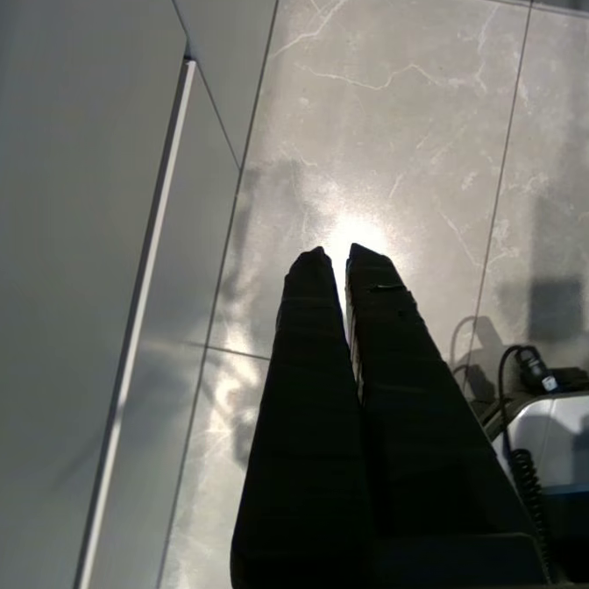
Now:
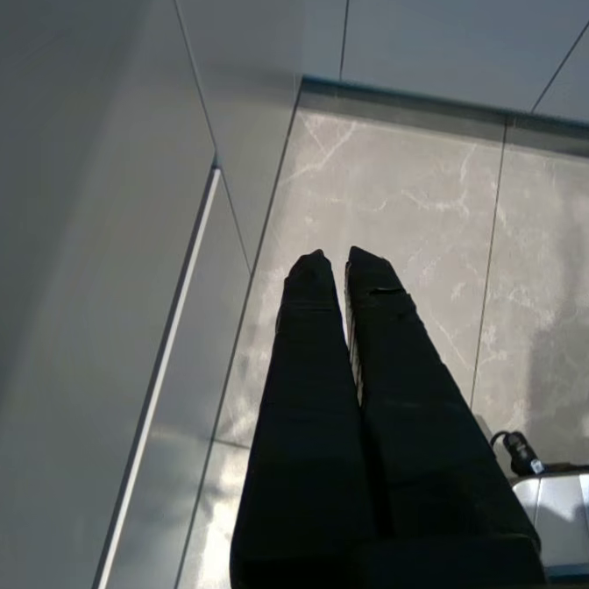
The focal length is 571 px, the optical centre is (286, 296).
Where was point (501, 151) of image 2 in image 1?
[528, 12]
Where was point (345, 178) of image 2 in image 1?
[345, 49]
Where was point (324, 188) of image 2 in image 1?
[321, 61]
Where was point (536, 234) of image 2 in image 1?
[561, 114]
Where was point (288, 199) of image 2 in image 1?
[280, 76]
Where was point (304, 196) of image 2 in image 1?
[298, 72]
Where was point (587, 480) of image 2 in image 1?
out of view
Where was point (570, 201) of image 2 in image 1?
out of view
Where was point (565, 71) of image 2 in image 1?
out of view
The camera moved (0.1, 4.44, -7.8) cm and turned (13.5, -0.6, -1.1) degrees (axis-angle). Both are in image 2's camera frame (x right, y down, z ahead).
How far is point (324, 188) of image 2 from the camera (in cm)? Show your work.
Same point in image 1: (321, 61)
Lens distortion: small
Without the rotation = (321, 61) rotated by (-13.5, 0.6, 1.1) degrees = (328, 207)
Disparity in y = 207 - 188 = 19 px
Pixels from centre = 207 - 296 = -89 px
Depth = (focal length * move down - pixels from centre * move ahead) / disparity = (571 * 4.44 - (-89) * (-7.8)) / 19 = (2535.24 - 694.2) / 19 = 1841.04 / 19 = 96.9 cm
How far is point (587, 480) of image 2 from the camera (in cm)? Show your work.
Same point in image 1: out of view, so can't triangulate
Depth by eye ≈ 61.7 cm
